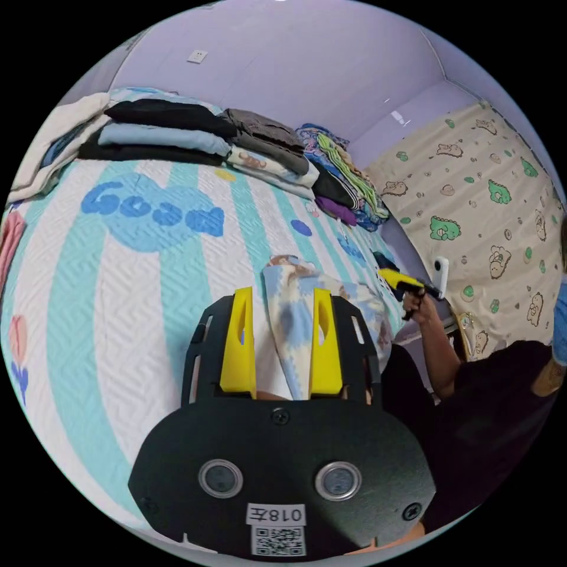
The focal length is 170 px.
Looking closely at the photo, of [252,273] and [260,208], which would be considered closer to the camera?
[252,273]

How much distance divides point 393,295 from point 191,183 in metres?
1.071

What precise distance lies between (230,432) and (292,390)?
0.620 feet

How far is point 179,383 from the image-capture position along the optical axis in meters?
0.141

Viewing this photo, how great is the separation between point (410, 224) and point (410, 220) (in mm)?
37

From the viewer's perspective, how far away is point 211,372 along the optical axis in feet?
0.214

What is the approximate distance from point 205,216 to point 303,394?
1.126 ft

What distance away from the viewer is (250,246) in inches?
12.32

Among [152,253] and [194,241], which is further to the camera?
[194,241]

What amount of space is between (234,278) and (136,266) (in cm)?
14.7

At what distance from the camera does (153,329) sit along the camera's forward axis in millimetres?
150

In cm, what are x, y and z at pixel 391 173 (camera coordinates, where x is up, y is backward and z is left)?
(103.4, -109.3, -95.9)

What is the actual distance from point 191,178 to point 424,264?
1.493 metres

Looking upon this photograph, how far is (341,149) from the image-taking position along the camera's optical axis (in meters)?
1.164

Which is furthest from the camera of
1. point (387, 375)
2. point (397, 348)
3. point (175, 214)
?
point (397, 348)

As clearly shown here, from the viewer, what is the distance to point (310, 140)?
1.069 m

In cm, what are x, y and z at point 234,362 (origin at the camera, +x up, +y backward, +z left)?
(-3.5, -7.0, 2.4)

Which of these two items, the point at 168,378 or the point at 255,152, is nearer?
the point at 168,378

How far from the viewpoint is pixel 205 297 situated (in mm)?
212

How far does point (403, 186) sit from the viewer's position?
103.5 centimetres

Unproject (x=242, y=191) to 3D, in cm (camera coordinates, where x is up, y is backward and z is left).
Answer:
(25.3, -38.5, 11.2)

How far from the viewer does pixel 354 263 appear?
661 millimetres

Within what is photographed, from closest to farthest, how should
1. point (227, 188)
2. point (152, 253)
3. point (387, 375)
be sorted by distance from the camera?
point (152, 253) < point (227, 188) < point (387, 375)
